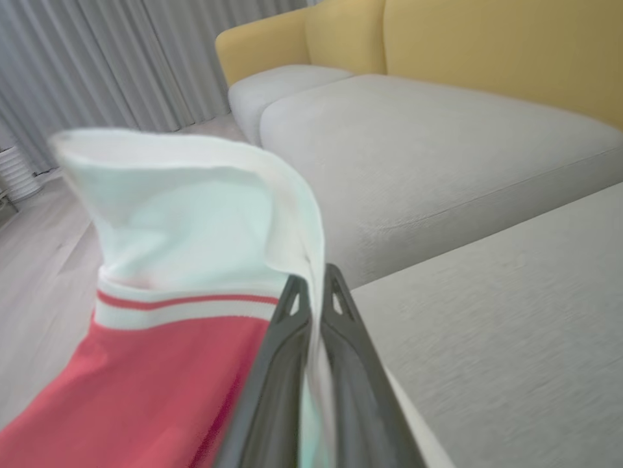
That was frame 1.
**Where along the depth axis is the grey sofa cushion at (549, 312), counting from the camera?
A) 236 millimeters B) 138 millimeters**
A) 236 millimeters

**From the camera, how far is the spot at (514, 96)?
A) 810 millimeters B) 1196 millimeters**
A) 810 millimeters

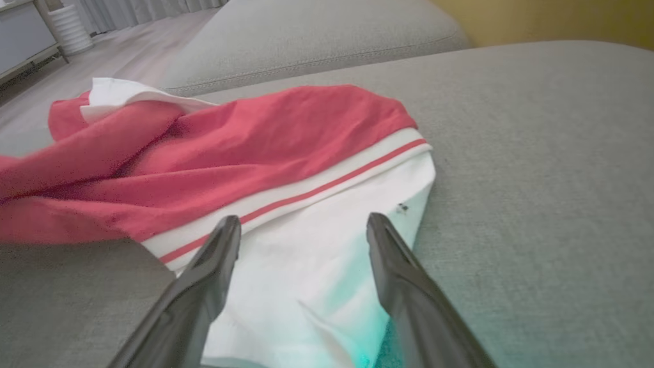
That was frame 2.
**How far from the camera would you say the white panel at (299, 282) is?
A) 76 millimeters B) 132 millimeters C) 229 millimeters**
B) 132 millimeters

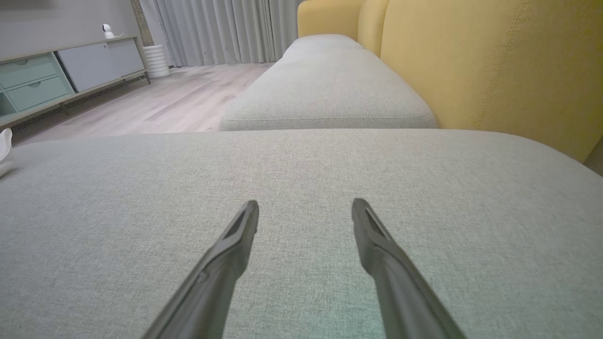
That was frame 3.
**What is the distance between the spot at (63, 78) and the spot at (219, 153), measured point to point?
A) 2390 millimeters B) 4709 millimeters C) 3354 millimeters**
A) 2390 millimeters

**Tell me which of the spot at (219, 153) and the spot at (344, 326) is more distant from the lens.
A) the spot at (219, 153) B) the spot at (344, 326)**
A) the spot at (219, 153)

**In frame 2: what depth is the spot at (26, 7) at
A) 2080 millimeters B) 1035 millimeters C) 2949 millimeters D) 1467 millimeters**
A) 2080 millimeters

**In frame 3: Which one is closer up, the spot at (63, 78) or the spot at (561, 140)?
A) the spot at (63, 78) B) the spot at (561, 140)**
B) the spot at (561, 140)

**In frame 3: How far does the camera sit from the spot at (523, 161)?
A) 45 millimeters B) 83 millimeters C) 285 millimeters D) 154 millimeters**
C) 285 millimeters

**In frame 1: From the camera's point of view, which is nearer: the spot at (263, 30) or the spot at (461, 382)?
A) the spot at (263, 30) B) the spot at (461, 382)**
B) the spot at (461, 382)

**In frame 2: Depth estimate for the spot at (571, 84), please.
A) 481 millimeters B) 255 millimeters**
B) 255 millimeters

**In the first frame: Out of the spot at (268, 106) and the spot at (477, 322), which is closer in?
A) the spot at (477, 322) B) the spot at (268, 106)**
A) the spot at (477, 322)

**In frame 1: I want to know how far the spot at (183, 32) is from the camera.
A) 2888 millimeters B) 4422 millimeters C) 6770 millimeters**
A) 2888 millimeters

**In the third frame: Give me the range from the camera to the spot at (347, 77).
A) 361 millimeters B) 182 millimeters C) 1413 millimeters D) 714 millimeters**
D) 714 millimeters

